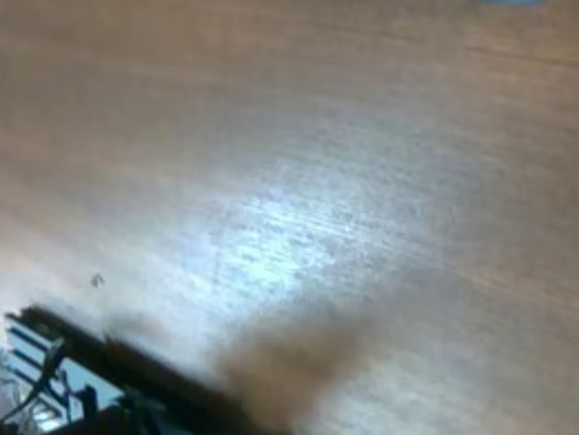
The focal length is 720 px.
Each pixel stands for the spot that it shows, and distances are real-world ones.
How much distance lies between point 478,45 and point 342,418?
0.740ft

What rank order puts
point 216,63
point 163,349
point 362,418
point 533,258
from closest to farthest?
point 533,258
point 362,418
point 216,63
point 163,349

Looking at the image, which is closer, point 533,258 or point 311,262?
point 533,258

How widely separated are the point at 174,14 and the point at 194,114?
0.059 metres

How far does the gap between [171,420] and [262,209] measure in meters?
0.165

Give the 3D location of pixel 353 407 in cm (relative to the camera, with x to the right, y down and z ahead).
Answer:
(3.7, 10.7, 40.6)

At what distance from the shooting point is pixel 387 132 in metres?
0.351

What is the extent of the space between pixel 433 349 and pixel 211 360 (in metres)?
0.188

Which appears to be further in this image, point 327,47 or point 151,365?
point 151,365

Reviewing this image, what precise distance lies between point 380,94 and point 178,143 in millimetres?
166

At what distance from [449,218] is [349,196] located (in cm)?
6.3

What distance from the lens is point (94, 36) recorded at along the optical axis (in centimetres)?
51.8

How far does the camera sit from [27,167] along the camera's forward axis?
0.623 meters

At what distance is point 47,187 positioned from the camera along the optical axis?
0.607 m

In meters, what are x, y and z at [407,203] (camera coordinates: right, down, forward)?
(0.058, -0.007, 0.351)

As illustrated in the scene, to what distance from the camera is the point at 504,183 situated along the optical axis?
0.308 meters

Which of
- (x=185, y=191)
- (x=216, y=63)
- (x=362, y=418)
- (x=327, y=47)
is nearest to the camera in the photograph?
(x=327, y=47)

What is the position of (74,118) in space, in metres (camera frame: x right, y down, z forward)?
(-0.147, -0.069, 0.556)

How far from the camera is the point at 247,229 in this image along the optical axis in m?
0.443

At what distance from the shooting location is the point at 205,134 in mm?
453

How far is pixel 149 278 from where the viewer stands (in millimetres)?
530

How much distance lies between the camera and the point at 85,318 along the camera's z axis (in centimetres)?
60.7

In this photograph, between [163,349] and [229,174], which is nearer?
[229,174]
